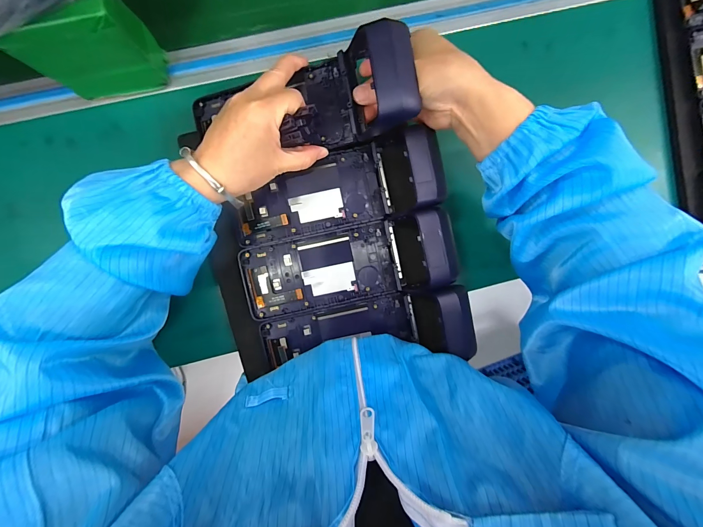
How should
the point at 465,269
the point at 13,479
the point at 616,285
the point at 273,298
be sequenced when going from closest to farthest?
the point at 13,479 < the point at 616,285 < the point at 273,298 < the point at 465,269

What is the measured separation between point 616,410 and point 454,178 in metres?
0.25

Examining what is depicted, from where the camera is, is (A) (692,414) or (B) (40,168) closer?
(A) (692,414)

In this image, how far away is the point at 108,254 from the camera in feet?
0.70

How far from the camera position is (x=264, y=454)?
0.23 m

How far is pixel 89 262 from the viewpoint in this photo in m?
0.21

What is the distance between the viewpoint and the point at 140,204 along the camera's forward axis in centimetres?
21.7

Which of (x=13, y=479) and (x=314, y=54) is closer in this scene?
(x=13, y=479)

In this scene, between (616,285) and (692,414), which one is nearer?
(692,414)

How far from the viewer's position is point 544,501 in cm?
17.8

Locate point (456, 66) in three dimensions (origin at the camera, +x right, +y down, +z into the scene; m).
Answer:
(0.084, -0.158, 0.242)

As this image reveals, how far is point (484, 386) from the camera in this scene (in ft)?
0.75

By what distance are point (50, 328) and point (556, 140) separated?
15.05 inches

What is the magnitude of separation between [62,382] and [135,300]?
6.8cm

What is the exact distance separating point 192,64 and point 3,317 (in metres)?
0.29

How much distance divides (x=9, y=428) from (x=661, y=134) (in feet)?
2.19

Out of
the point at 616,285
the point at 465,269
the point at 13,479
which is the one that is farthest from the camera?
the point at 465,269

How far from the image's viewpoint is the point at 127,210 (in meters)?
0.21

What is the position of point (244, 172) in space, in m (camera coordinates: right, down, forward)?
(-0.090, -0.076, 0.253)

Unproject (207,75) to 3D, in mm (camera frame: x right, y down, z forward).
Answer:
(-162, -212, 339)

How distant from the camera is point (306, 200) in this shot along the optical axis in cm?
33.0

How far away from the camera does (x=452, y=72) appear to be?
24.2cm

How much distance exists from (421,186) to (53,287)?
11.81 inches
